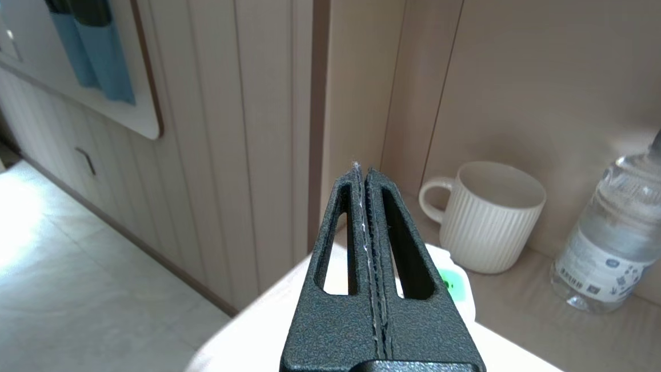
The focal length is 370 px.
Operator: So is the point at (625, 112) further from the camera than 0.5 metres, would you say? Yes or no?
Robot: no
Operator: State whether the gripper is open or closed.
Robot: Closed
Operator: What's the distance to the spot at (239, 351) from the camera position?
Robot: around 0.266 metres
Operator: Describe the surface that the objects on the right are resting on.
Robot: A light wood-toned surface
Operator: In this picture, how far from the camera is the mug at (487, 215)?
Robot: around 0.333 metres
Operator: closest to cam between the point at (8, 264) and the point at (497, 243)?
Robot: the point at (497, 243)
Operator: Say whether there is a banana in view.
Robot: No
